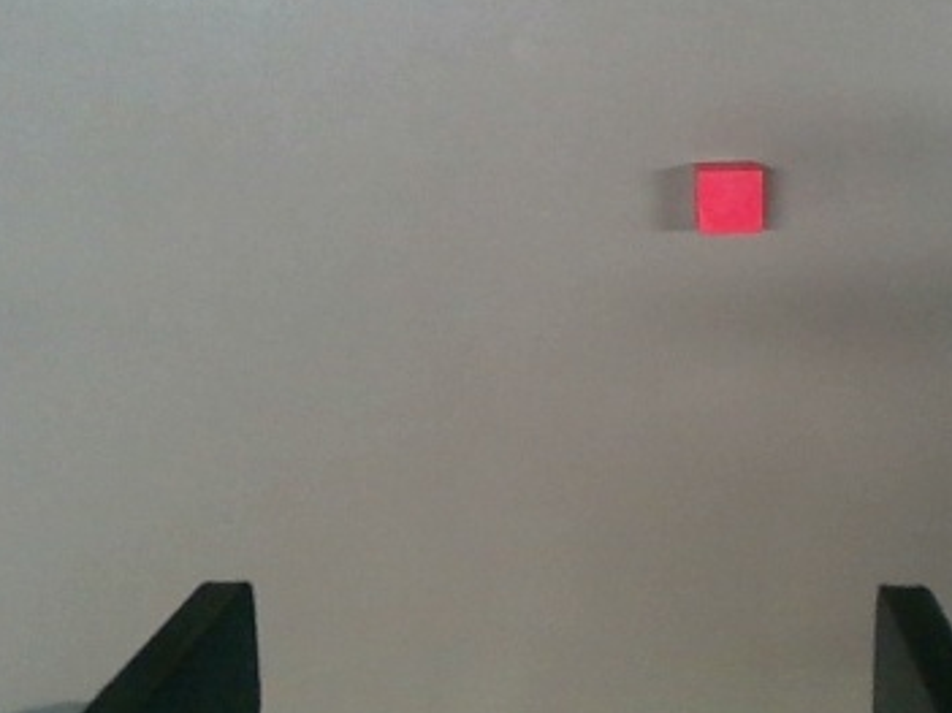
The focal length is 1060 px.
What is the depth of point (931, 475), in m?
0.643
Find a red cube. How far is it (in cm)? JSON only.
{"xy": [725, 188], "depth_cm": 57.4}
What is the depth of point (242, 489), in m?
0.643
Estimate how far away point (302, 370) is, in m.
0.626
